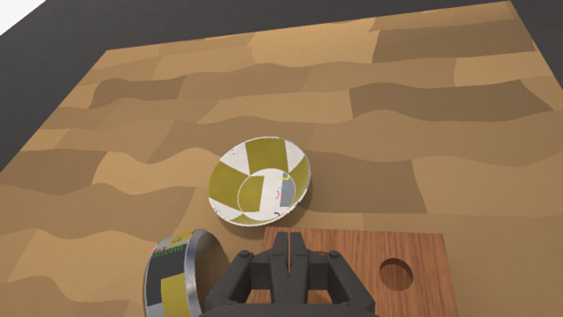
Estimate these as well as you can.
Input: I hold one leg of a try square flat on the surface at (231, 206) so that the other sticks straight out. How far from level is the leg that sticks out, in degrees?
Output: Roughly 34°.
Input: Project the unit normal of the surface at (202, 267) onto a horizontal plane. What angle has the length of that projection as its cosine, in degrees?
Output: Roughly 0°.
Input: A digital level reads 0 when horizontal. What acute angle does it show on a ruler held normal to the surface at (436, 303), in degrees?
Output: Roughly 90°.
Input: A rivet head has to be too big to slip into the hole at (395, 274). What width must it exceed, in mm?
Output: Roughly 22 millimeters.
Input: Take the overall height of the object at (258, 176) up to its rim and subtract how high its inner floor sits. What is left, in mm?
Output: Roughly 30 millimeters.
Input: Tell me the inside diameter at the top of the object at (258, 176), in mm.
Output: Roughly 98 millimeters.
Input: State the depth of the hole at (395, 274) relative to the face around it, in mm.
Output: Roughly 13 millimeters.
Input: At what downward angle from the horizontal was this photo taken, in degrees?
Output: Roughly 50°.
